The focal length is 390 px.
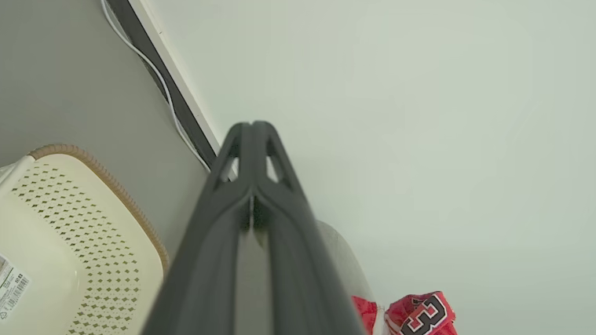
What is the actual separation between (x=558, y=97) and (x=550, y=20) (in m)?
0.116

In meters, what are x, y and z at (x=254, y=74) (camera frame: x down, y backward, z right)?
(-0.137, -0.550, -0.063)

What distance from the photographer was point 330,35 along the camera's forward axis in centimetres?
49.3

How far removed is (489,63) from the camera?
50.7 cm

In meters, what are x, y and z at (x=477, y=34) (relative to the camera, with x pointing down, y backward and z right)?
(-0.162, -0.481, 0.216)

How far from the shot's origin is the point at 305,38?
0.499 meters

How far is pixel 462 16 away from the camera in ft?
1.530

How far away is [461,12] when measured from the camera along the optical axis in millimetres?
462

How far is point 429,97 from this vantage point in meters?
0.551

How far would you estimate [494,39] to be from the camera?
48.4cm

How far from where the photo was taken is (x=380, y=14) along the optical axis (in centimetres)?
46.9

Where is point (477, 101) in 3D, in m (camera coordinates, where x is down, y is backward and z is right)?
(-0.091, -0.552, 0.241)

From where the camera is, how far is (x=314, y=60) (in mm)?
521
